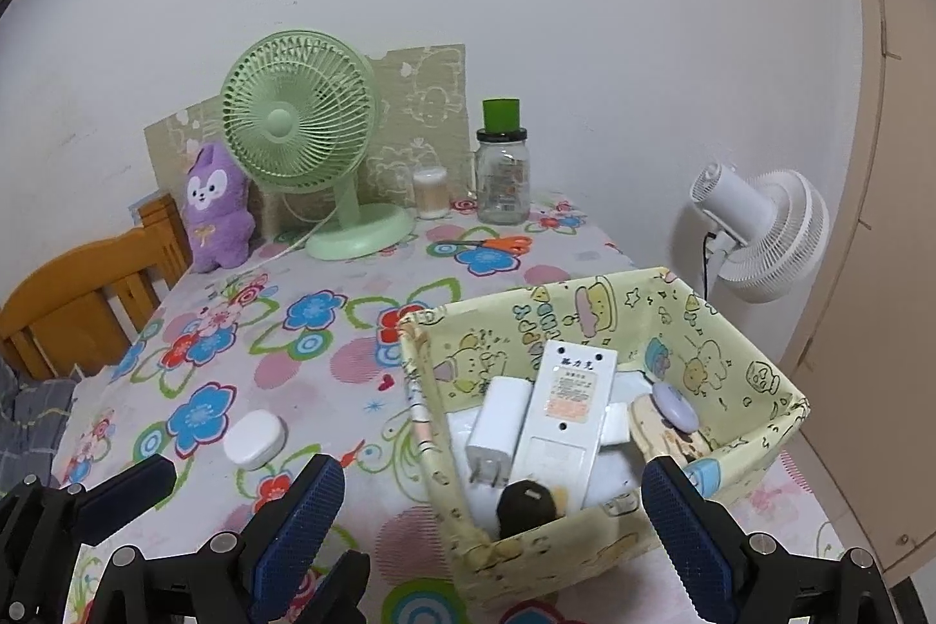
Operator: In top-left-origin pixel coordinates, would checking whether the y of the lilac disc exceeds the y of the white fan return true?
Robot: yes
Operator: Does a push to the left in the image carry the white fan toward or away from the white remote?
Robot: toward
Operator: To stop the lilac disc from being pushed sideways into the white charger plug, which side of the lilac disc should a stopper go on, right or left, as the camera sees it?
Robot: left
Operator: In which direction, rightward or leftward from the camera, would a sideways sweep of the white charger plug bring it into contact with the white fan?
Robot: rightward
